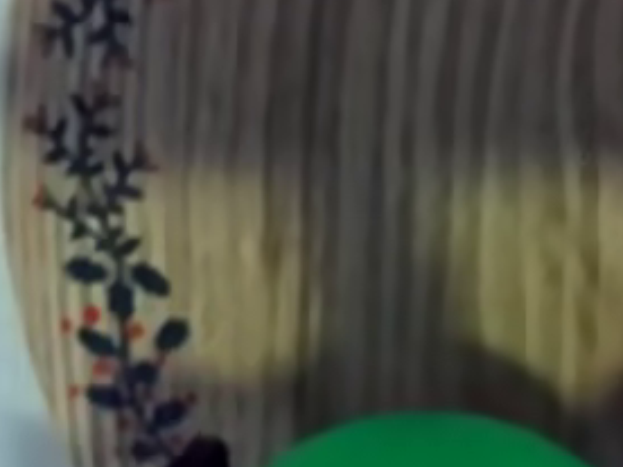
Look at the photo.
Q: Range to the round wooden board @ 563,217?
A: 14.9 cm
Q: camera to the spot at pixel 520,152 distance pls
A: 14.7 cm
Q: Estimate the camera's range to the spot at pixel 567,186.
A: 14.7 cm
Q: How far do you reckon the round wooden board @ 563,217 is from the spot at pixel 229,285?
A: 6.2 cm
